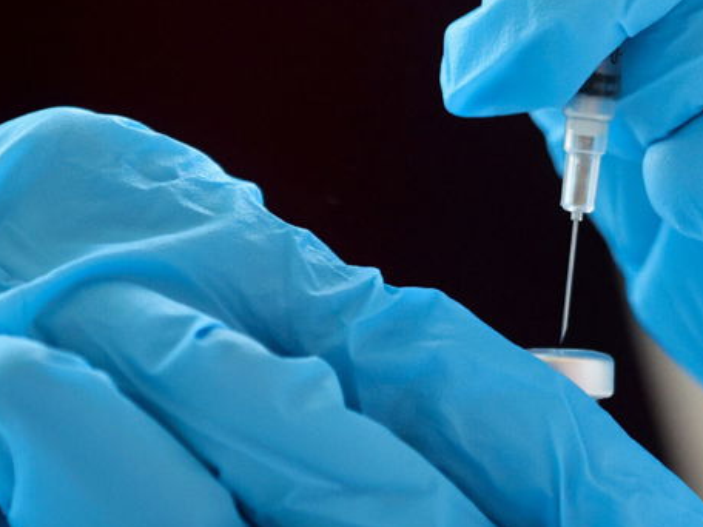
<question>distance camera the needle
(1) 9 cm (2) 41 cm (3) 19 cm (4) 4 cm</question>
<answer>(2) 41 cm</answer>
